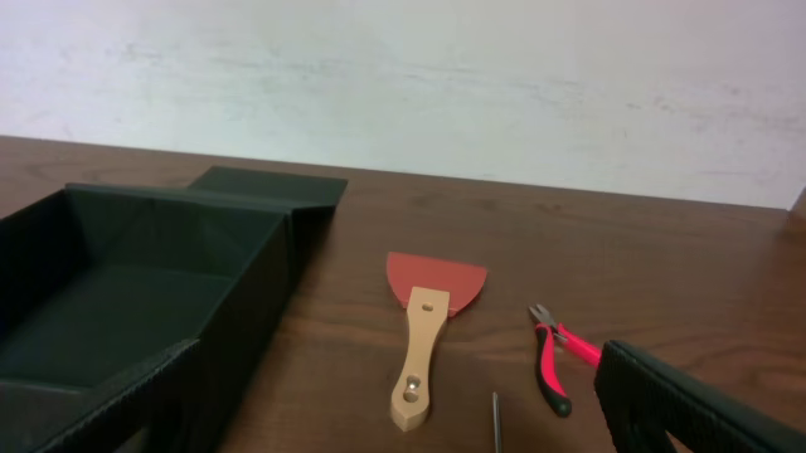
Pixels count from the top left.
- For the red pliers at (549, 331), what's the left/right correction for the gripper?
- 12.3cm right.
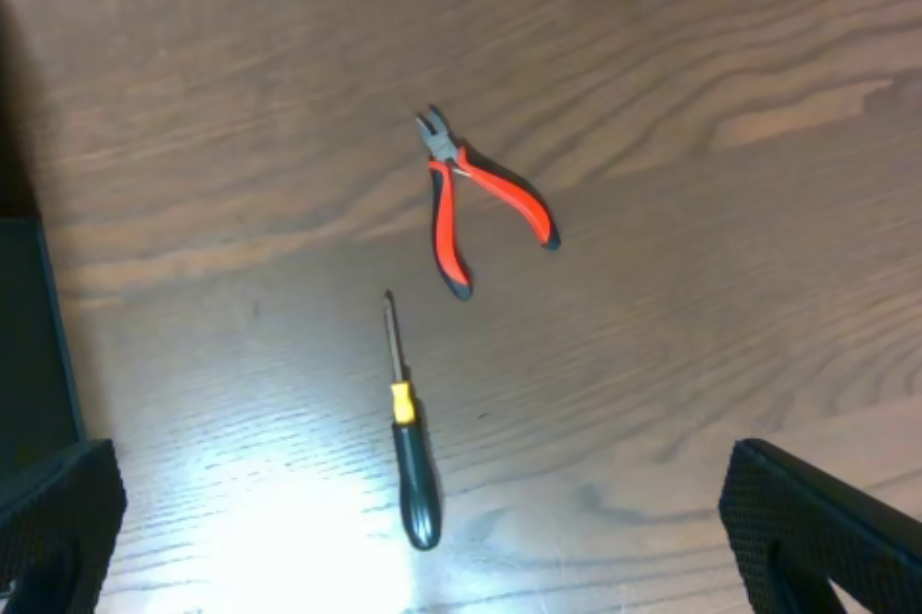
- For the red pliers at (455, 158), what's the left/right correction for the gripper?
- 2.0cm right.
